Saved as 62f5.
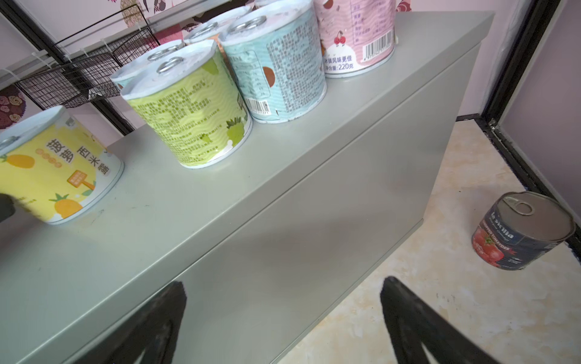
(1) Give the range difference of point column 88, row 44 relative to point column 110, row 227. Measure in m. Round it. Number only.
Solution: 0.44
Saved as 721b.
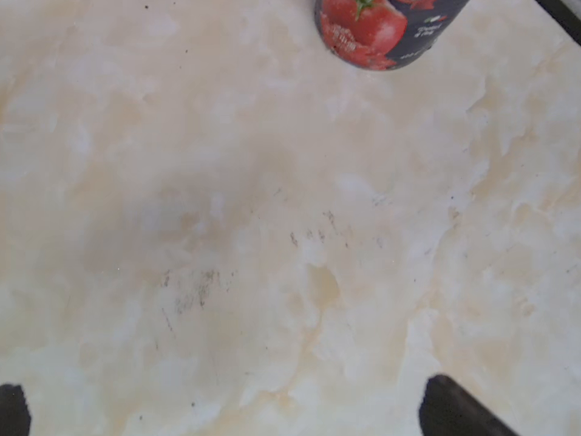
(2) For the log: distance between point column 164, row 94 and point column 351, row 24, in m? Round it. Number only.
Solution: 0.11
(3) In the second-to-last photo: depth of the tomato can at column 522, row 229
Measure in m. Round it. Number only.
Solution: 0.28
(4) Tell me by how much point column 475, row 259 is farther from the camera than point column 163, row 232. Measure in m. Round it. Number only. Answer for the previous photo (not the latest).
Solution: 0.22
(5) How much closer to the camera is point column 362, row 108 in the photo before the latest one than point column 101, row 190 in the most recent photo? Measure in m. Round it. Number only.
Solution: 0.06
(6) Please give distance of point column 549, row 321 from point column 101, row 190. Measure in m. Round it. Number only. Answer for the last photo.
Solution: 0.23
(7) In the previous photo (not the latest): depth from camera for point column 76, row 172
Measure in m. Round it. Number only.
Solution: 0.16
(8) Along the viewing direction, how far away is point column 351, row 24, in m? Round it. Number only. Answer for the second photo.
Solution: 0.21
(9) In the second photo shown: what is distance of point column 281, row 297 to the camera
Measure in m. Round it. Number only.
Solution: 0.21
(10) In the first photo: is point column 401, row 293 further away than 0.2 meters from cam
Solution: No
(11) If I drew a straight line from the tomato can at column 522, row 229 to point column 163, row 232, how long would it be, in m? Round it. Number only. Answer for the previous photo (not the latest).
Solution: 0.43
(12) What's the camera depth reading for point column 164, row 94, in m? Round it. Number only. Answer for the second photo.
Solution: 0.22
